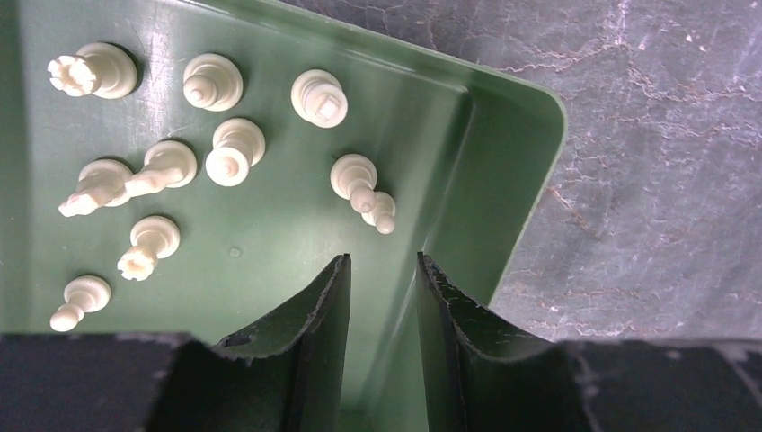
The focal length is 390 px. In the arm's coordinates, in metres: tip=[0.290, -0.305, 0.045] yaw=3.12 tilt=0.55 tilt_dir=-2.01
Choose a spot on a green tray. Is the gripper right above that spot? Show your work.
Green tray: pixel (456, 126)
Where the gripper would land: (364, 230)
Error right in the image ≈ 0.041 m
Error up in the image ≈ 0.046 m
Image right, in the arm's axes = (cos(yaw), sin(yaw)) = (cos(3.12), sin(3.12)) = (-1.000, 0.022)
Image up, in the arm's axes = (-sin(yaw), cos(yaw)) = (-0.022, -1.000)
Move = error right × image right + error up × image up = 0.041 × (-1.000, 0.022) + 0.046 × (-0.022, -1.000) = (-0.042, -0.045) m
Goal = tip + move = (0.290, -0.305) + (-0.042, -0.045) = (0.248, -0.350) m
Length of the move = √((-0.042)² + (-0.045)²) = 0.062 m
Lined up (within 0.02 m)? 0.062 ≥ 0.02, so no
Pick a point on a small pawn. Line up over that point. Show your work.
Small pawn: pixel (88, 290)
Where the gripper would land: (364, 230)
Error right in the image ≈ -0.116 m
Error up in the image ≈ -0.015 m
Image right, in the arm's axes = (cos(yaw), sin(yaw)) = (cos(3.12), sin(3.12)) = (-1.000, 0.022)
Image up, in the arm's axes = (-sin(yaw), cos(yaw)) = (-0.022, -1.000)
Move = error right × image right + error up × image up = -0.116 × (-1.000, 0.022) + (-0.015) × (-0.022, -1.000) = (0.116, 0.012) m
Goal = tip + move = (0.290, -0.305) + (0.116, 0.012) = (0.406, -0.293) m
Length of the move = √(0.116² + 0.012²) = 0.117 m
Lined up to begin with (within 0.02 m)? 0.117 ≥ 0.02, so no
